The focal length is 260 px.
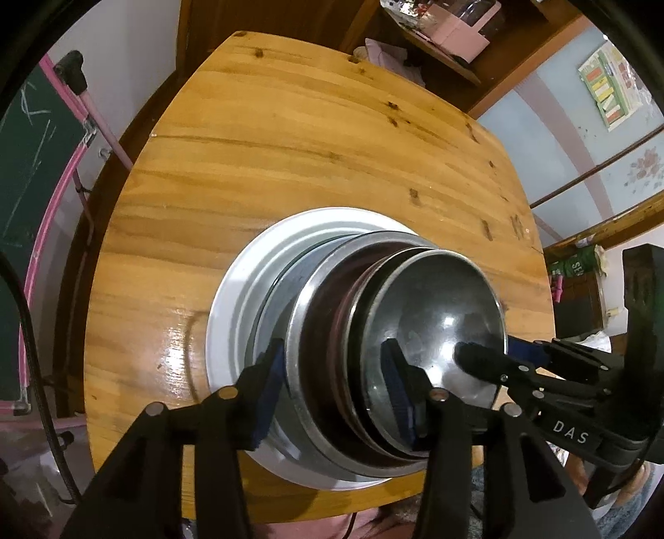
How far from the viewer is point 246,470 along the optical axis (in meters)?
0.140

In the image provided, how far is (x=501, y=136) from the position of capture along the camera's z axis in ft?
2.263

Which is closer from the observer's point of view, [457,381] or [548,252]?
[457,381]

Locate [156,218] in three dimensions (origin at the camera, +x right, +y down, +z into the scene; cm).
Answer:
(-13.7, -5.0, 16.3)

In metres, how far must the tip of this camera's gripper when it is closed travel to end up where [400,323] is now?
0.039

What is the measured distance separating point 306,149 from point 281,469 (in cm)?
27.3

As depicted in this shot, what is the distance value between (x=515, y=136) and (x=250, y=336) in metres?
1.092

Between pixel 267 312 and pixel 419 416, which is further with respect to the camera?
pixel 267 312

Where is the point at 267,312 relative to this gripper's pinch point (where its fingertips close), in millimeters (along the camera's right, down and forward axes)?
(-37, -17, 16)

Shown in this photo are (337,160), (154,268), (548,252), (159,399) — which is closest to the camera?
(159,399)

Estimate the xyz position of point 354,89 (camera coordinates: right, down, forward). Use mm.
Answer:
(35, -282, 296)

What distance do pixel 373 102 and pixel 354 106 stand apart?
0.045m

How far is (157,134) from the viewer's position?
0.581 feet

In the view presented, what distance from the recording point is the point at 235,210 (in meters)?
0.188

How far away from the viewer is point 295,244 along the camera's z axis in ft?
0.592

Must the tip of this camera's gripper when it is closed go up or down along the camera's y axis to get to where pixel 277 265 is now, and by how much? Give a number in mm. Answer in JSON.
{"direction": "up", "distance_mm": 46}

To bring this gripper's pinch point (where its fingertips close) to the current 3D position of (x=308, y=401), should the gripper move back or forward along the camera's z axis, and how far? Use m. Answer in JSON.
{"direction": "back", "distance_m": 0.019}

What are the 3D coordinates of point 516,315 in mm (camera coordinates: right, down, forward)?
(267, 48, 294)

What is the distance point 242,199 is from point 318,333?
0.440 feet

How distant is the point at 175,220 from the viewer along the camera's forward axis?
169mm

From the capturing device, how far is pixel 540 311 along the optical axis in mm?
331

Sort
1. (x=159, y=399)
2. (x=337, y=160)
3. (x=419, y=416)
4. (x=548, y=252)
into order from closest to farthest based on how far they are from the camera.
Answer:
(x=419, y=416) → (x=159, y=399) → (x=337, y=160) → (x=548, y=252)

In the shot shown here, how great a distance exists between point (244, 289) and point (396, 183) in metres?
0.200

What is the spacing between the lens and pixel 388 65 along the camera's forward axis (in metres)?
0.731

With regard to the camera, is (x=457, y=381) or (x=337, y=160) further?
(x=337, y=160)

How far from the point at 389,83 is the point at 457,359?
44.9cm

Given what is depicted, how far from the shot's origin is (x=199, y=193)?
18.1 cm
